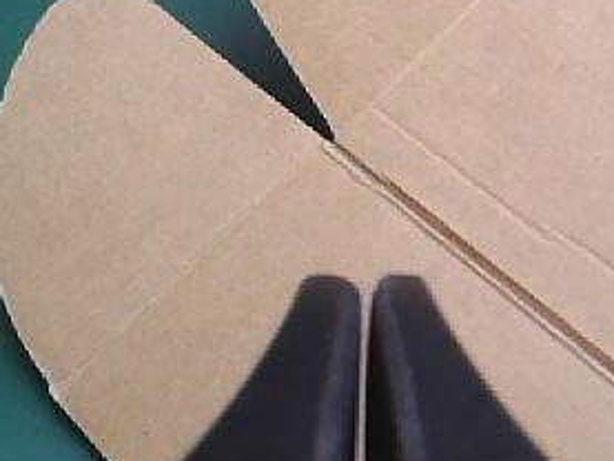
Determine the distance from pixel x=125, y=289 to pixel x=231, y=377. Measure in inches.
1.7 inches
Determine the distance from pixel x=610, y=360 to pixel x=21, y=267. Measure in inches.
6.4 inches
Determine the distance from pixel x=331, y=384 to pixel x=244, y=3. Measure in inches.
12.5 inches
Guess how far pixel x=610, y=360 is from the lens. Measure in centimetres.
28.4 centimetres
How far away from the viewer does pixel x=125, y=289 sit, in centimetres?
31.3 centimetres
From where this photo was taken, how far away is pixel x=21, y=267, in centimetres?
31.6 centimetres
